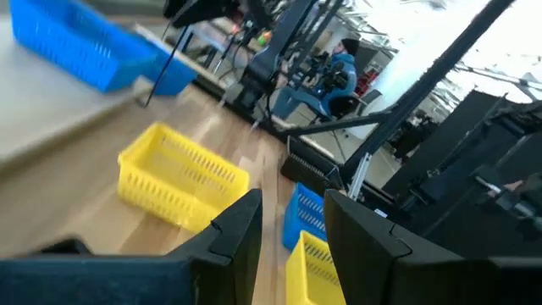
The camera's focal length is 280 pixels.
> The distance from the gripper fingertips to the yellow basket @ <181, 197> is what?
22.5 centimetres.
> What left-right shift would put the TCP in line with the blue basket @ <61, 29>?
27.4 centimetres left.
> how much further forward from the gripper tips to the blue basket @ <61, 29>
27.2 centimetres.
> How far do you have to raise or lower the gripper, in its own frame, to point straight at the blue basket @ <61, 29>?
8.8 centimetres up.
